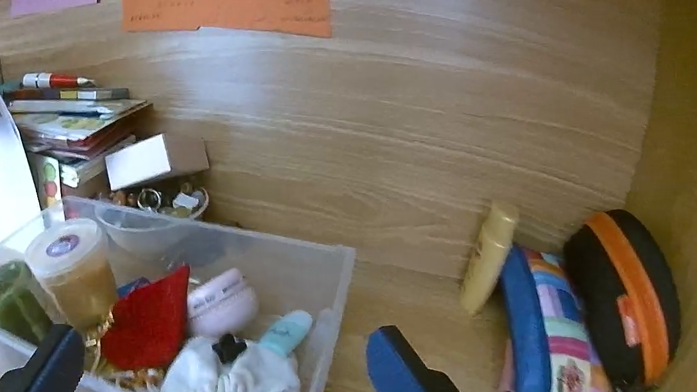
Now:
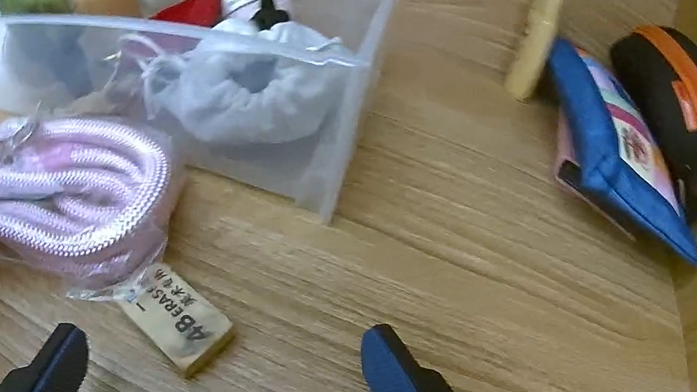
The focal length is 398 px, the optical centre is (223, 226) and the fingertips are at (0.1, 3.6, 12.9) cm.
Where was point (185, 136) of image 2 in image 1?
out of view
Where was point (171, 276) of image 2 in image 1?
out of view
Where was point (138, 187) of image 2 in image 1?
out of view
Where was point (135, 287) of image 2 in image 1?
out of view
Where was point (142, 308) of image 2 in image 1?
out of view
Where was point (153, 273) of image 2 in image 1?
out of view
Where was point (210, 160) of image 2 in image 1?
out of view
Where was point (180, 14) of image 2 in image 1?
[151, 302]
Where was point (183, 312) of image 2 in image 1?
out of view
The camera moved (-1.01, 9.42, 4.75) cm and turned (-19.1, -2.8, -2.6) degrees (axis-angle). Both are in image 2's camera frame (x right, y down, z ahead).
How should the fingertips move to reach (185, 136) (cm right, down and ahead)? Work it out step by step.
Same point in image 1: out of view, so can't triangulate
Estimated depth ≈ 17.7 cm
Right of the camera = (x - centre x) * depth / focal length = (185 - 223) * 17.7 / 398 = -1.7 cm
Down from the camera = (y - centre y) * depth / focal length = (136 - 226) * 17.7 / 398 = -4.0 cm
Offset = (right, down, depth) - fingertips = (-1.7, -4.0, 17.7) - (0.1, 3.6, 12.9) = (-1.8, -7.6, 4.8) cm
Between the fingers? no
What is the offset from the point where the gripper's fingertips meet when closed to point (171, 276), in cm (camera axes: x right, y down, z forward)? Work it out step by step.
Same point in image 1: out of view, so can't triangulate
Estimated depth ≈ 14.0 cm
Right of the camera = (x - centre x) * depth / focal length = (171 - 223) * 14.0 / 398 = -1.8 cm
Down from the camera = (y - centre y) * depth / focal length = (276 - 226) * 14.0 / 398 = 1.8 cm
Offset = (right, down, depth) - fingertips = (-1.8, 1.8, 14.0) - (0.1, 3.6, 12.9) = (-1.9, -1.8, 1.1) cm
Between the fingers? no
